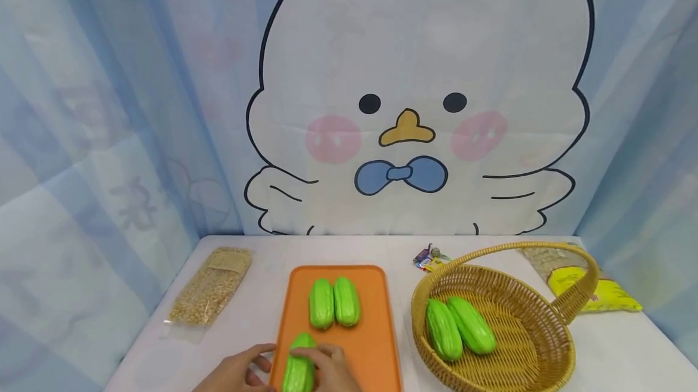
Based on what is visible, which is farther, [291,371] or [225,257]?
[225,257]

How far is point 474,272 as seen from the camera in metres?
0.60

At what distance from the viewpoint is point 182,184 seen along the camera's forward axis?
26.80 inches

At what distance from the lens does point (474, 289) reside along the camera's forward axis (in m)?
0.61

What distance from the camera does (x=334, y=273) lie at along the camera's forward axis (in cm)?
66.3

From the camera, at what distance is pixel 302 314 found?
569mm

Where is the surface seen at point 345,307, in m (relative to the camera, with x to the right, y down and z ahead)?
(-0.007, 0.235, 0.547)

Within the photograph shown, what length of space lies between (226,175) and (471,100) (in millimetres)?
540

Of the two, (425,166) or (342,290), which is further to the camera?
(425,166)

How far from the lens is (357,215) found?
747mm

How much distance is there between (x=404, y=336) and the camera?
53.9 centimetres

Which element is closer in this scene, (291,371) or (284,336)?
(291,371)

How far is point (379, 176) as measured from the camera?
67.5cm

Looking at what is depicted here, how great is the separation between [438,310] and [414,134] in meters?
0.39

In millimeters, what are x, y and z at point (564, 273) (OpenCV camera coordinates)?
(459, 182, 622)

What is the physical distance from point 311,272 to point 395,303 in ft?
0.66

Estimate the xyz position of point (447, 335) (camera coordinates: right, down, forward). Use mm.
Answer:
(168, 264, 492)

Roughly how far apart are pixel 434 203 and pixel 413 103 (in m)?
0.28

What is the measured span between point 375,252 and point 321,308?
24.1 centimetres

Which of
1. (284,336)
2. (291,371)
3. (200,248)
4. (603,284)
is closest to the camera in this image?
(291,371)

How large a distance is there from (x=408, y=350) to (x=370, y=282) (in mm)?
168

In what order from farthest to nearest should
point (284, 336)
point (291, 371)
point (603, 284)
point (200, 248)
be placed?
point (200, 248), point (603, 284), point (284, 336), point (291, 371)

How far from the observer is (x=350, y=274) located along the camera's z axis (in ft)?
2.18
